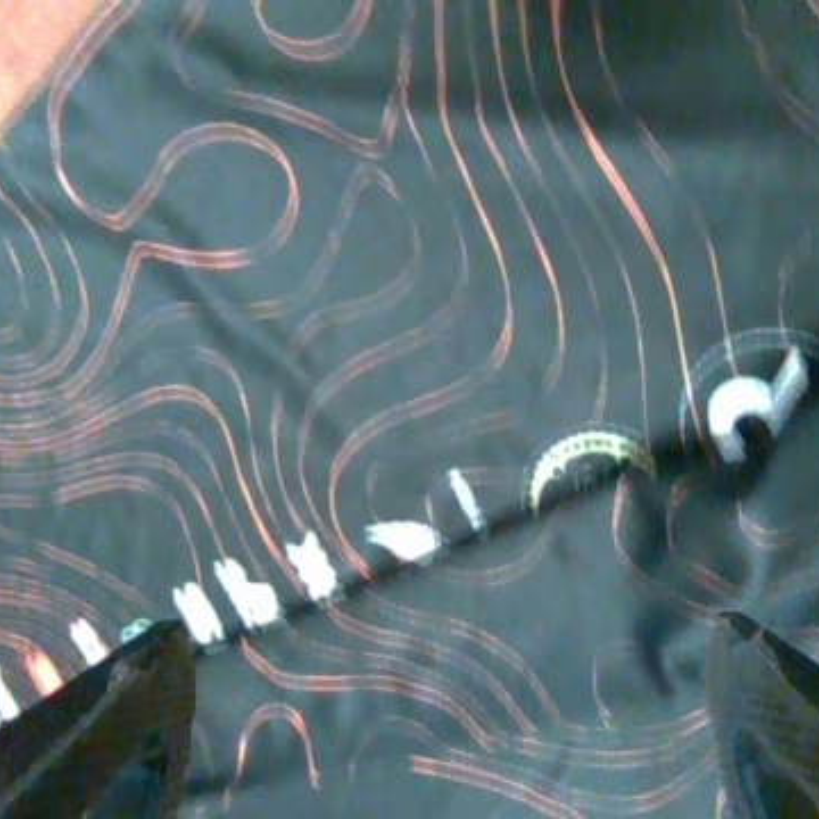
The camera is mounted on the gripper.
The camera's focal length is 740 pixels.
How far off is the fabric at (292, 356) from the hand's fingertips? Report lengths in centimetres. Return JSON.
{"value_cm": 15.7}

